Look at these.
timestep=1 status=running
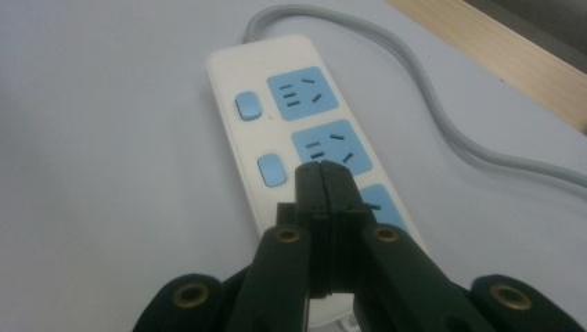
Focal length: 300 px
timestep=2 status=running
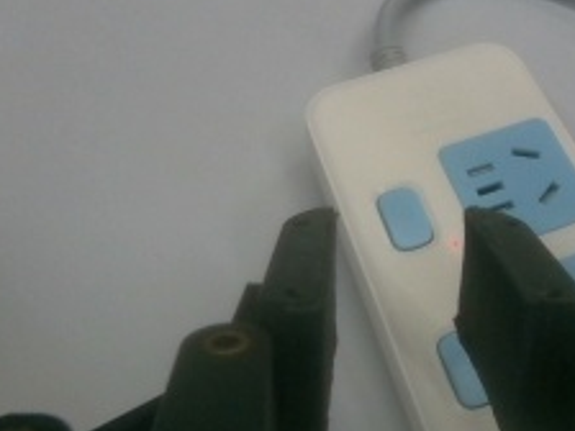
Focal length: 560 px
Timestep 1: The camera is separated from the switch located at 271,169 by 15 centimeters.
